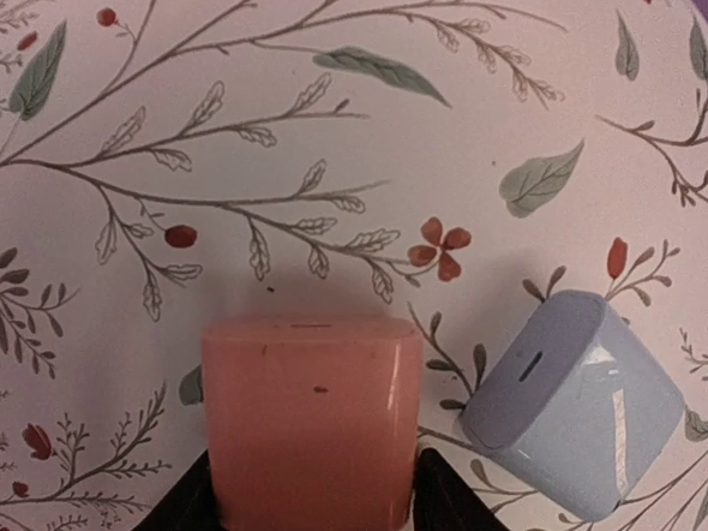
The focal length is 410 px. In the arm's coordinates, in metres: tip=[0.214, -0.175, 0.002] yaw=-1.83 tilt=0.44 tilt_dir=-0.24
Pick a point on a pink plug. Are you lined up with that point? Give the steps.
Pink plug: at (310, 424)
Going straight down, the gripper lands at: (321, 472)
Offset right in the image ≈ -0.002 m
Offset up in the image ≈ 0.023 m
Image right, in the arm's axes = (cos(yaw), sin(yaw)) = (cos(-1.83), sin(-1.83)) = (-0.256, -0.967)
Image up, in the arm's axes = (-sin(yaw), cos(yaw)) = (0.967, -0.256)
Move = offset right * image right + offset up * image up = -0.002 * (-0.256, -0.967) + 0.023 * (0.967, -0.256) = (0.023, -0.004) m
Goal = tip + move = (0.214, -0.175) + (0.023, -0.004) = (0.237, -0.179) m
Length of the move = sqrt(0.023^2 + (-0.004)^2) = 0.023 m
Lined up (within 0.02 m)? 0.023 >= 0.02, so no
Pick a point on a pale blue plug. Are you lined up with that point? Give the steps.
Pale blue plug: at (570, 399)
Going straight down, the gripper lands at: (321, 472)
Offset right in the image ≈ 0.049 m
Offset up in the image ≈ 0.025 m
Image right, in the arm's axes = (cos(yaw), sin(yaw)) = (cos(-1.83), sin(-1.83)) = (-0.256, -0.967)
Image up, in the arm's axes = (-sin(yaw), cos(yaw)) = (0.967, -0.256)
Move = offset right * image right + offset up * image up = 0.049 * (-0.256, -0.967) + 0.025 * (0.967, -0.256) = (0.012, -0.054) m
Goal = tip + move = (0.214, -0.175) + (0.012, -0.054) = (0.226, -0.229) m
Length of the move = sqrt(0.012^2 + (-0.054)^2) = 0.055 m
Lined up (within 0.02 m)? 0.055 >= 0.02, so no
